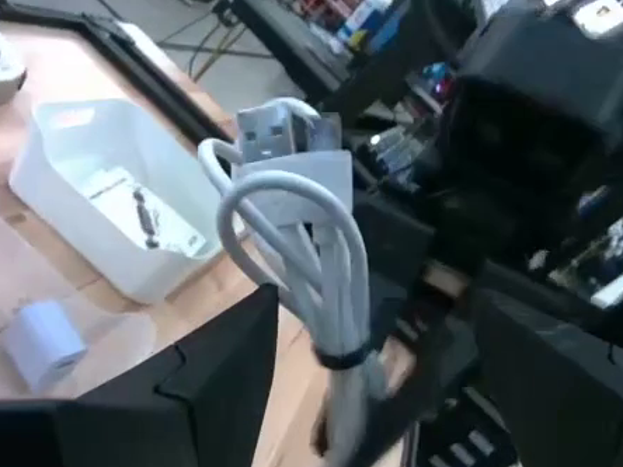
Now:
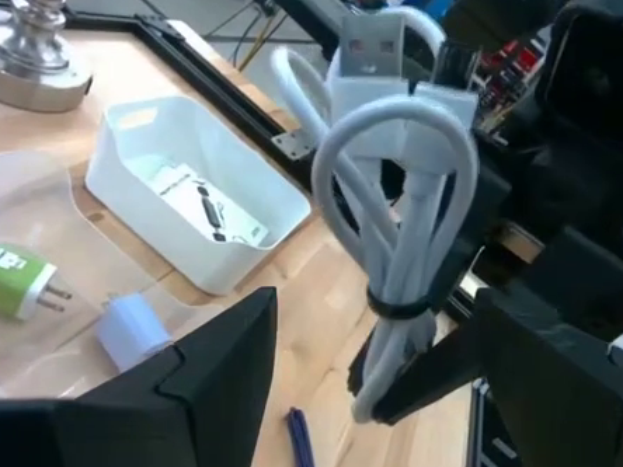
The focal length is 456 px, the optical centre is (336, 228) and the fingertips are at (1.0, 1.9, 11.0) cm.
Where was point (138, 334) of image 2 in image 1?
[49, 344]
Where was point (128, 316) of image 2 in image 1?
[40, 324]
